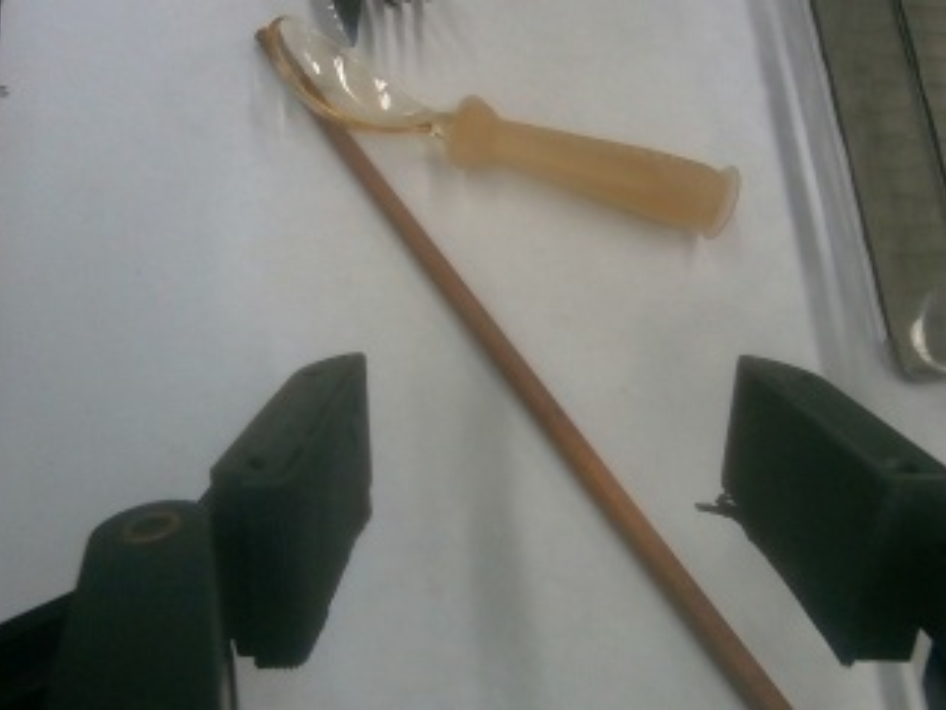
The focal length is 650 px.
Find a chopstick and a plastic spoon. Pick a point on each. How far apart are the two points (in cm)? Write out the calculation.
Chopstick: at (749, 678), depth ≈ 16.6 cm
Plastic spoon: at (663, 184), depth ≈ 18.1 cm
Difference in the image plane ≈ 13.3 cm
Depth difference = 18.1 − 16.6 = 1.5 cm
Distance = √(difference in the image plane² + depth difference²) = √(13.3² + 1.5²) = 13.4 cm
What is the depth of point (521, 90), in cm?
18.8
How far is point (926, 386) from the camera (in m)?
0.197
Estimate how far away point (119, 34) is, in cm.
16.6
